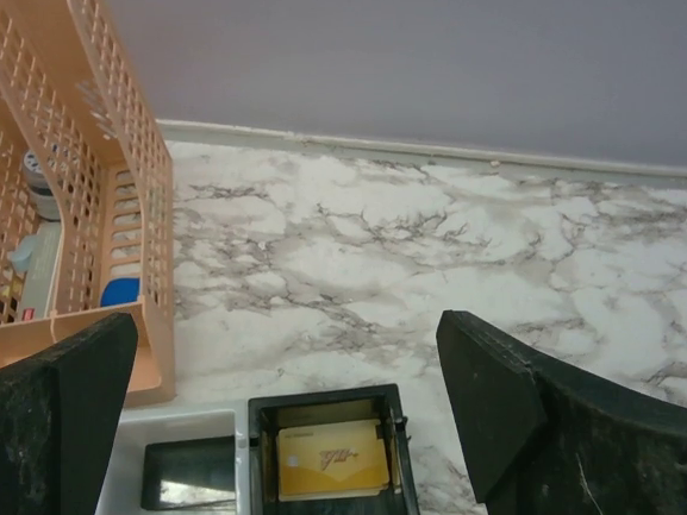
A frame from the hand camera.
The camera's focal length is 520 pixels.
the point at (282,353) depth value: 509 mm
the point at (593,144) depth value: 620 mm
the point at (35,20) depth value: 470 mm
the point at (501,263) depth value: 560 mm
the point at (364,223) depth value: 593 mm
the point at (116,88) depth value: 474 mm
